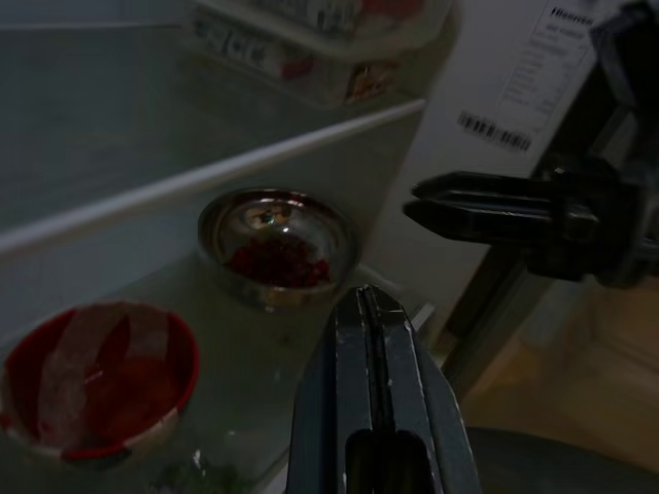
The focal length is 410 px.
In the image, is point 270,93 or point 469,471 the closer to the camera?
point 469,471

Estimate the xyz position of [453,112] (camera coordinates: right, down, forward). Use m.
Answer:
(0.145, -0.159, 0.481)

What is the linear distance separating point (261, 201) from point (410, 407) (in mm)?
493

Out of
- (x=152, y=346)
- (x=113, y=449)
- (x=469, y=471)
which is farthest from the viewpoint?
(x=152, y=346)

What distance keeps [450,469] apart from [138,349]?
40.3 centimetres

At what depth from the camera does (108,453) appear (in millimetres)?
292

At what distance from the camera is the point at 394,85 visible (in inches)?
19.21

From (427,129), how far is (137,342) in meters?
0.403

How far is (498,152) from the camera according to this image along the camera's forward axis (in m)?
0.472

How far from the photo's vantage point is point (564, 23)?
0.397m

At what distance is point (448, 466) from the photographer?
0.203 ft

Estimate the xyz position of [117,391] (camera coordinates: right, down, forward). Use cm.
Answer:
(-20.0, 13.5, 38.5)

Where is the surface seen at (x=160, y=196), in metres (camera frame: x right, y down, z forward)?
(-0.094, -0.029, 0.228)

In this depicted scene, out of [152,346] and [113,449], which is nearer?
[113,449]

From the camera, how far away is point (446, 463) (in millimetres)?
62

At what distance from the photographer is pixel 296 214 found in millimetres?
555

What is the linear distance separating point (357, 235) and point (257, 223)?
13.2cm

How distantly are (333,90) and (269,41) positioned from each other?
0.079 m

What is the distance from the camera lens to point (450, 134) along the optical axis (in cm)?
49.2

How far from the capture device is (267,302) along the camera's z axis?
0.455 m

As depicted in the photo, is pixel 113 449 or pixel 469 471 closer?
pixel 469 471

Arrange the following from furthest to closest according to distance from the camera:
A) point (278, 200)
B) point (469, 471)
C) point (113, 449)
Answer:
point (278, 200) → point (113, 449) → point (469, 471)

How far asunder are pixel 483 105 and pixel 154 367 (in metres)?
0.446
